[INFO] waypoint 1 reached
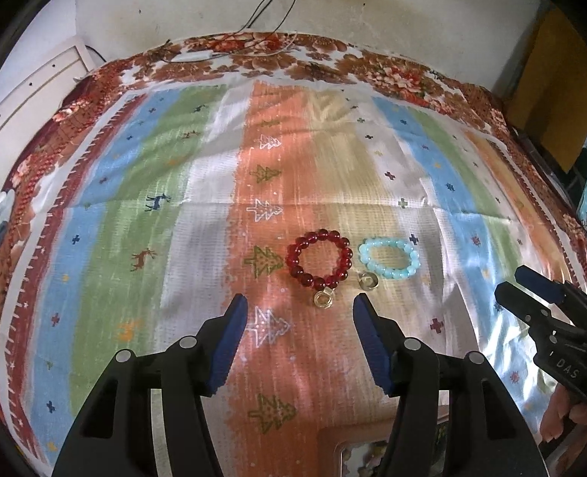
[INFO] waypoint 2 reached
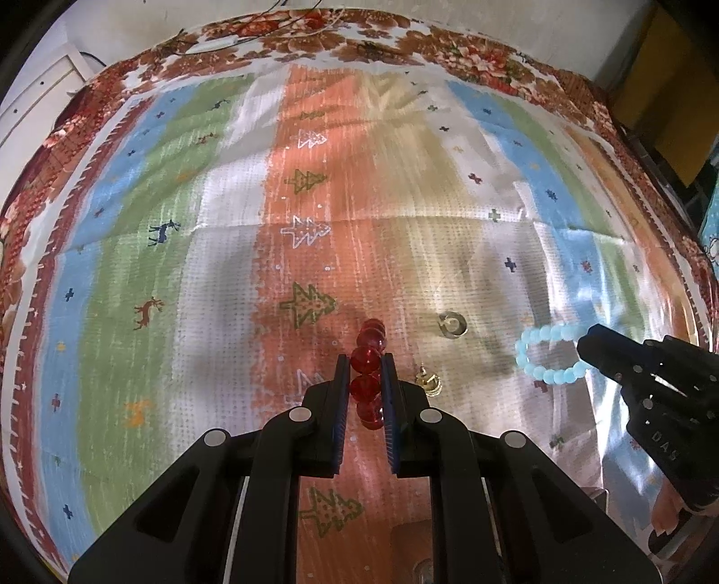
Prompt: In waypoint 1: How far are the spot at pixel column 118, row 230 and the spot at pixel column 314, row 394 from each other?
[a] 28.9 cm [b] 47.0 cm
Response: a

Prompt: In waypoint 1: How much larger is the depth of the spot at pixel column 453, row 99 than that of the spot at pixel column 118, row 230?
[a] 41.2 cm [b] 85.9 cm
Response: a

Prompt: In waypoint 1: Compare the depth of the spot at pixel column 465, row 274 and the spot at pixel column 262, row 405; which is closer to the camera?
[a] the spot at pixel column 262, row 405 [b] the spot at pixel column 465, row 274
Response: a

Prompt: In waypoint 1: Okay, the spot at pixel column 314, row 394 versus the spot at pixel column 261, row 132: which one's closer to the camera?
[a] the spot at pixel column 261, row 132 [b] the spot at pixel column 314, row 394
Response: b

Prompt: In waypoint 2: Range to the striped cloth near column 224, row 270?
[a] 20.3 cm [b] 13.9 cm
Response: a

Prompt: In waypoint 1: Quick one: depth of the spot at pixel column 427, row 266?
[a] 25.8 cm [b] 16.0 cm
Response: a

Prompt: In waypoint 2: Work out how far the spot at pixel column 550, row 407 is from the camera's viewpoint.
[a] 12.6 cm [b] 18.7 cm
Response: b

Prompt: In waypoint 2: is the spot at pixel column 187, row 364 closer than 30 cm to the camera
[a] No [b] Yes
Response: b

